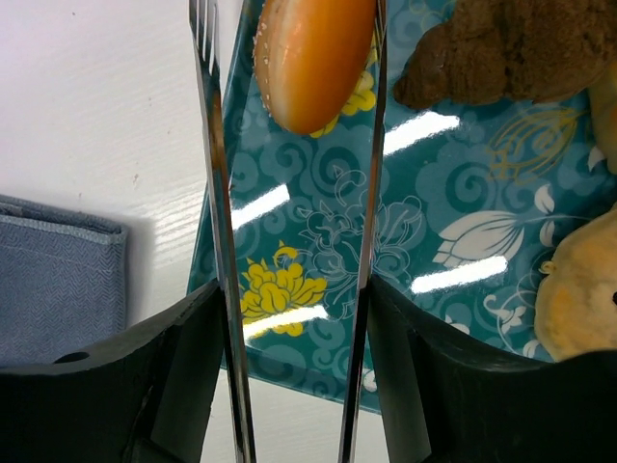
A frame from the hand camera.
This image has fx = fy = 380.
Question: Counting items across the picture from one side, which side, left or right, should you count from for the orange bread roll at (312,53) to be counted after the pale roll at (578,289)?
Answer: right

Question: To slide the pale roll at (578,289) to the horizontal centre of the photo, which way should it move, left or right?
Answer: left

